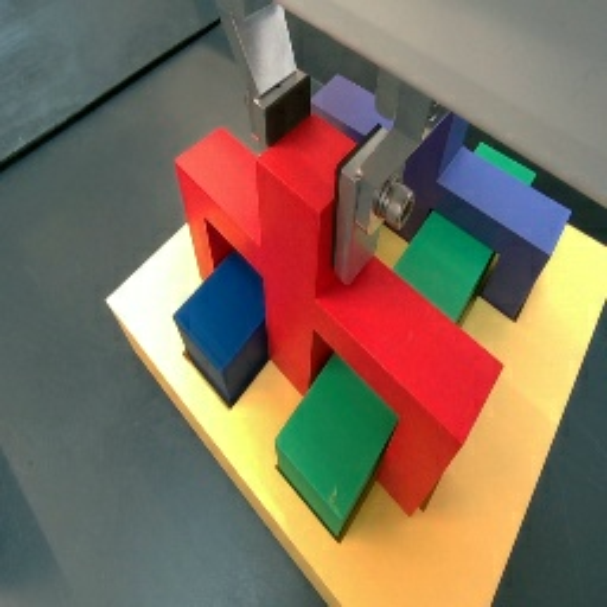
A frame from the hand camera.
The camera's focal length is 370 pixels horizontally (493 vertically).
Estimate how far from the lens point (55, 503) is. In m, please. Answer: I'd say 0.228 m.
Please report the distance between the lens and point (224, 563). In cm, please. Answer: That's 21.1 cm.
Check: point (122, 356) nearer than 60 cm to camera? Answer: Yes.
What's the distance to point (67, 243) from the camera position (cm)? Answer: Roughly 32.0 cm.
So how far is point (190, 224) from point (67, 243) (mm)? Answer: Just about 186 mm.
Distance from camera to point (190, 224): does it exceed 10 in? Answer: No.
